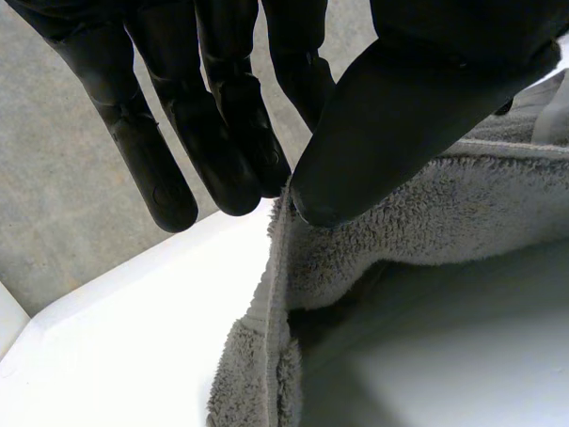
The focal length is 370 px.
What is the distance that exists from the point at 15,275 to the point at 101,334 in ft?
0.973

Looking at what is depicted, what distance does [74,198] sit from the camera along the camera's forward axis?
0.648 meters

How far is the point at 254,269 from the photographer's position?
1.550ft

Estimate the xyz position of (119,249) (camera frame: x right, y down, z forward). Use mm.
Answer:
(-310, 68, 688)

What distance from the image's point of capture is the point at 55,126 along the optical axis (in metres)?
0.619

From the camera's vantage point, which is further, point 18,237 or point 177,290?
point 18,237

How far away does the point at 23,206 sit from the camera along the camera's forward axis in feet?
2.046

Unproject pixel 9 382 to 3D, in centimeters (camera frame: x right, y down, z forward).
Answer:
(-33.6, 20.7, 44.0)

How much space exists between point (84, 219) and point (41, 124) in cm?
17.3

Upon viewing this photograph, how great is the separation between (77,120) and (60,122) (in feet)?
0.087

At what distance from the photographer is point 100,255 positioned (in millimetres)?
678

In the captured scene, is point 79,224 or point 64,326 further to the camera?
point 79,224

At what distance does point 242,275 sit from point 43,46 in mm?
503

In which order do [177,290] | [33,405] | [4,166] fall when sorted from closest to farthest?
[33,405], [177,290], [4,166]

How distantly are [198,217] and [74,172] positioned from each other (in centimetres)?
23.1

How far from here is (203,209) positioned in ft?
2.380

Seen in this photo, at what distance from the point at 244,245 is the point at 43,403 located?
0.983 ft

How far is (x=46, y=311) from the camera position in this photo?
631 millimetres

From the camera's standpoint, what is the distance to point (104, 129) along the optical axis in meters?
0.645

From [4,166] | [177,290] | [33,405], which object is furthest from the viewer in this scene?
[4,166]

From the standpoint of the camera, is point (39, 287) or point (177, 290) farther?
point (39, 287)

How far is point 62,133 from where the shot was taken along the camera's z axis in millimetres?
624

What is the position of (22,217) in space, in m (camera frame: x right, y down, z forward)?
(-0.453, 0.007, 0.626)
